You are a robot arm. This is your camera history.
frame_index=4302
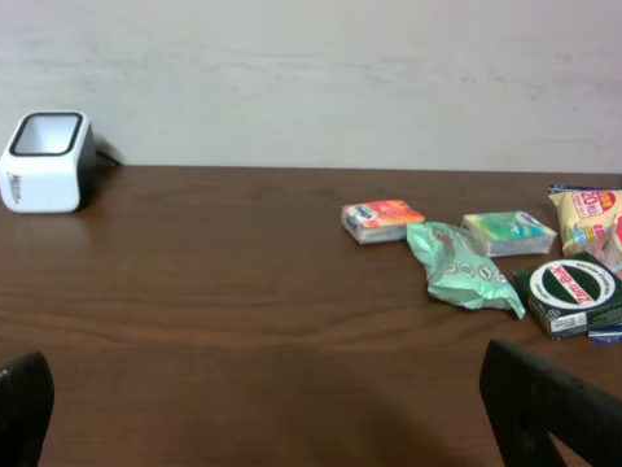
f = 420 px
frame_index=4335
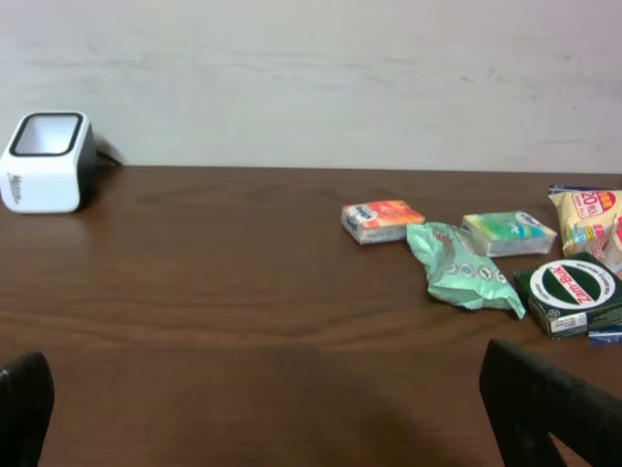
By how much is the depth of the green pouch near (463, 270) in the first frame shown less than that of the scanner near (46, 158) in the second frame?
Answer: 3.7in
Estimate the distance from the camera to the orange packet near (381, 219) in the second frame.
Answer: 17.4in
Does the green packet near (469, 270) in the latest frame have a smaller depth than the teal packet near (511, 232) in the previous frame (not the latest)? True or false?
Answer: True
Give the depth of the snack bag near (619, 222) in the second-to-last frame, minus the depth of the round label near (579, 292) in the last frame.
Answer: 2.5in
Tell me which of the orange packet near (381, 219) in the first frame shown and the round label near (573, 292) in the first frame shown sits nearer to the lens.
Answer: The round label
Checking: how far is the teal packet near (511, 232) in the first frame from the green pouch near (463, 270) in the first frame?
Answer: 4.4in
